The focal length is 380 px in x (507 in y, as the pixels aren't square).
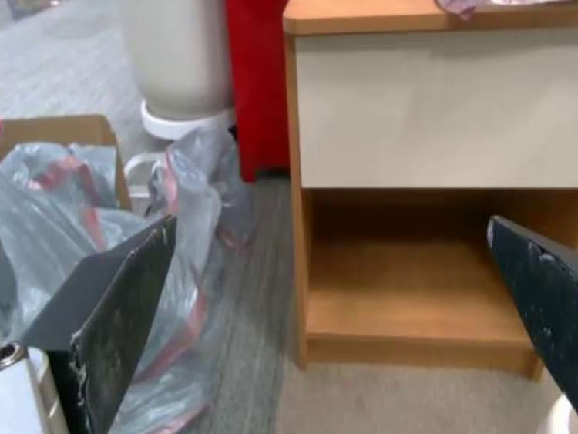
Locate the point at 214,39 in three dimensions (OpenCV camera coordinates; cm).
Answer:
(-19.9, -35.8, 101.5)

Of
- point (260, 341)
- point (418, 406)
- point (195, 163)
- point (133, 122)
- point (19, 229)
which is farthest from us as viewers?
point (133, 122)

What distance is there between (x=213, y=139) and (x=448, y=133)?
2.062ft

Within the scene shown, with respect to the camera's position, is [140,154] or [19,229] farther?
[140,154]

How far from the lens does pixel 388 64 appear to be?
407mm

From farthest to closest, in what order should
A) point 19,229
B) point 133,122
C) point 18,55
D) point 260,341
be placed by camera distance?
point 18,55
point 133,122
point 260,341
point 19,229

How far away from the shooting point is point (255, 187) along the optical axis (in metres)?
1.04

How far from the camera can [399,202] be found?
832 millimetres

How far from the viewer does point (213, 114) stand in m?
1.11

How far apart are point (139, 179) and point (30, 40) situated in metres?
1.75

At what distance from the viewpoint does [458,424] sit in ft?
1.86

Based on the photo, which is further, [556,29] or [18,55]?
[18,55]

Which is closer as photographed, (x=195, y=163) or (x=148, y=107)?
(x=195, y=163)

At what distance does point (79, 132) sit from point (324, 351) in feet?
2.10

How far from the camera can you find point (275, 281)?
799mm

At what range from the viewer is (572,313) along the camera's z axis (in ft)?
0.28

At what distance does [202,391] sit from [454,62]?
18.24 inches

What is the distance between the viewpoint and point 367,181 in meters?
0.48

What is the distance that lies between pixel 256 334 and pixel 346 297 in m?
0.18

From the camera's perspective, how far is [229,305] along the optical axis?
76.0 centimetres

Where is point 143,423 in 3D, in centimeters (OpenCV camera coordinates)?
(-18.6, 19.8, 48.3)

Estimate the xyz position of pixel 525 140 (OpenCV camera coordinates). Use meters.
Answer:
(0.276, -0.067, 0.431)

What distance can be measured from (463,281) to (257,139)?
579 millimetres
